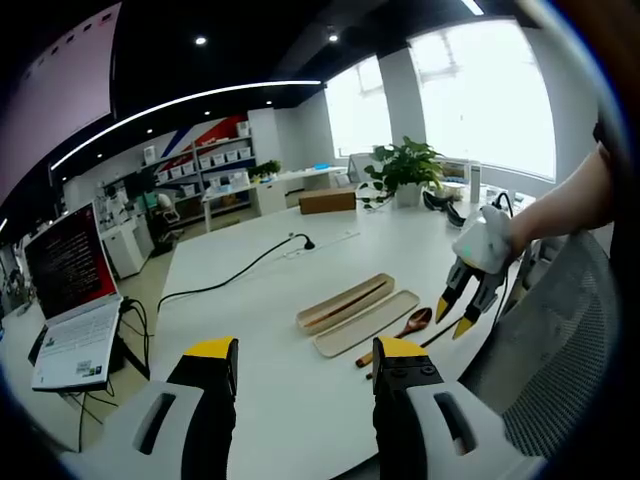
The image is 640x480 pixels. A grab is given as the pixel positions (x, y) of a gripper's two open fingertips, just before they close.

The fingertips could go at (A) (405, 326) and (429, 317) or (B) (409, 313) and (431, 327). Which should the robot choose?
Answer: B

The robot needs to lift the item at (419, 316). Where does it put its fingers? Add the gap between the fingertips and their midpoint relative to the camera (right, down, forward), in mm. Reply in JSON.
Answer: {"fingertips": [[407, 314], [428, 330]], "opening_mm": 62, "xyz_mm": [203, 154, 354]}

